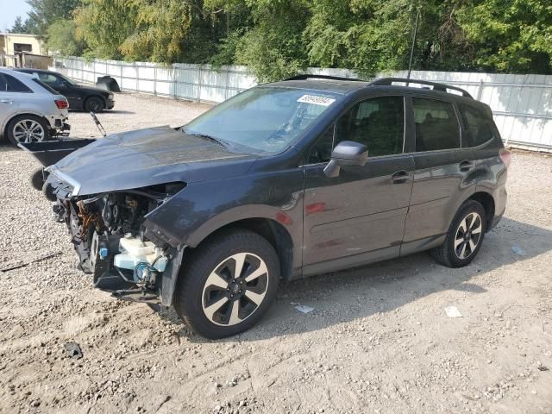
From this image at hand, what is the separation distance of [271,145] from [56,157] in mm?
1933

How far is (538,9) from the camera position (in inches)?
458

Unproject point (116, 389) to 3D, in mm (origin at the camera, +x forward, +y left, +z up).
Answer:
(2852, 958, -1092)

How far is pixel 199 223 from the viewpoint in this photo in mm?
3053

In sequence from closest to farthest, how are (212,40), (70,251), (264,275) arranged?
1. (264,275)
2. (70,251)
3. (212,40)

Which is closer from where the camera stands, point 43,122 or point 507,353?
point 507,353

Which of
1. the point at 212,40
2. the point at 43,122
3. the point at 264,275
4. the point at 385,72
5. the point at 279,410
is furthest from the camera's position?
the point at 212,40

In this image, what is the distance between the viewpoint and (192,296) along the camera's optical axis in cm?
316

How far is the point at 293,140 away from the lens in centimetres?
364

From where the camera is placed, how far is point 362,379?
3146mm

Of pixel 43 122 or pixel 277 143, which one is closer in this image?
pixel 277 143

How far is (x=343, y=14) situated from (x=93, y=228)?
1650 centimetres

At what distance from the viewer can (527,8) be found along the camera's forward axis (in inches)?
472

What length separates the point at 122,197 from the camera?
3.25 metres

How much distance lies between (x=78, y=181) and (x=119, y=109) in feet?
59.2

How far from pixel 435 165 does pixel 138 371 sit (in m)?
3.10

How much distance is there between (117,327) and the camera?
3.50 metres

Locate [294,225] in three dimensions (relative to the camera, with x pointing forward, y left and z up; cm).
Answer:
(353, -14, -14)

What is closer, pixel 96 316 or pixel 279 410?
pixel 279 410

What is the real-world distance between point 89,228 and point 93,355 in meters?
0.87

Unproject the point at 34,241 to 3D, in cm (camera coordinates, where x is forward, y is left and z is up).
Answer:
(495, 251, -36)

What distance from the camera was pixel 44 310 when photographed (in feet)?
12.0

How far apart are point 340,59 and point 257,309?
54.4 ft
